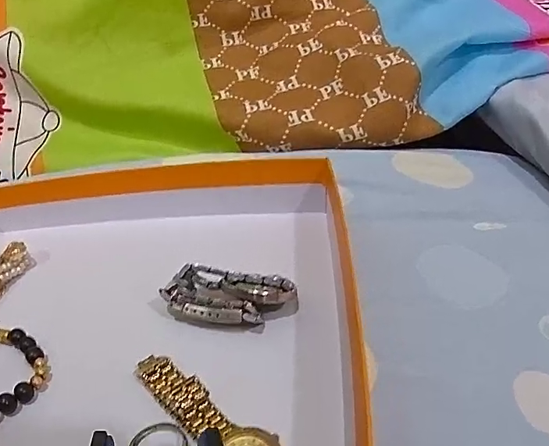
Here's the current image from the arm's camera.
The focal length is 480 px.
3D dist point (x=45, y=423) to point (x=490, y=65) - 36.4 centimetres
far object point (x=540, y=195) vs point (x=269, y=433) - point (x=540, y=195)
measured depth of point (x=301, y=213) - 25.0 centimetres
